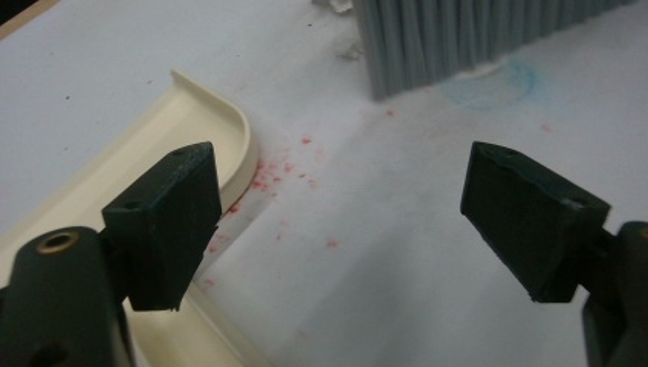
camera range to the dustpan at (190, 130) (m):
0.195
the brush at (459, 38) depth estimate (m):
0.168
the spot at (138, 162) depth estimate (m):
0.192
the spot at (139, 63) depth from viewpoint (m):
0.245
